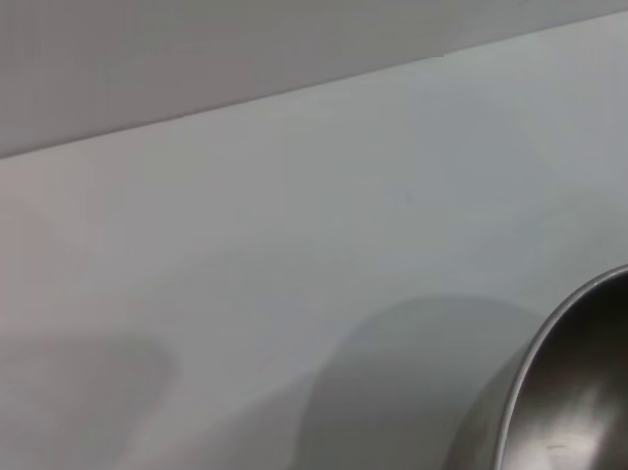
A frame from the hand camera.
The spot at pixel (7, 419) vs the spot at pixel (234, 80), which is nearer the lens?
the spot at pixel (7, 419)

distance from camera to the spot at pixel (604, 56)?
~51.7 cm

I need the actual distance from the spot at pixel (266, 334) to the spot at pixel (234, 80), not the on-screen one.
~14.6 cm

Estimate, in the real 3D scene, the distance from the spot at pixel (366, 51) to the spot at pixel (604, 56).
~24.3 cm

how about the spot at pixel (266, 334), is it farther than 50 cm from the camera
nope

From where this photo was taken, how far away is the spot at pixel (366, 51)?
~39.0 cm

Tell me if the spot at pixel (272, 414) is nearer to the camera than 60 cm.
yep

